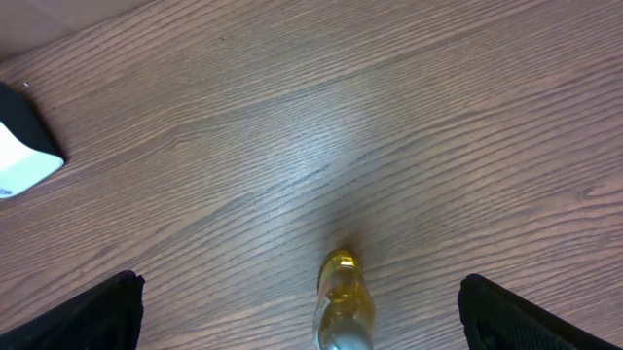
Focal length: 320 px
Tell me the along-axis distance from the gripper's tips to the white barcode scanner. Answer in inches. ~9.1 inches.
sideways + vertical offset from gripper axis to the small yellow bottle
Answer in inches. Right 0.9 inches; down 3.6 inches.
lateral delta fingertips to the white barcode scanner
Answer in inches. Left 11.6 inches.
